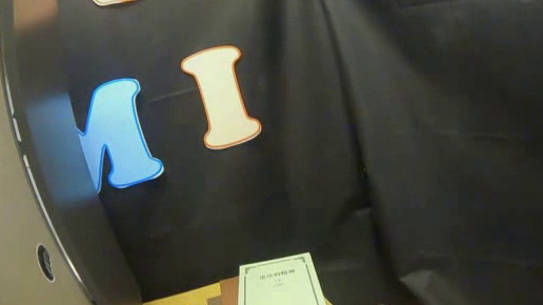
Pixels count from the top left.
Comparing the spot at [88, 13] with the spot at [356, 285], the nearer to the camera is the spot at [88, 13].
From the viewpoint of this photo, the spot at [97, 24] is 719 millimeters away.
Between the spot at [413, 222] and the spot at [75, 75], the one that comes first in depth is the spot at [75, 75].
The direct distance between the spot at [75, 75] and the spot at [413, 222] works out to 945 millimeters.
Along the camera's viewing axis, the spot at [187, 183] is 836 millimeters out.
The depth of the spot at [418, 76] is 755 millimeters.
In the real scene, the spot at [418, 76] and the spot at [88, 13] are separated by 847 millimeters, point to point.
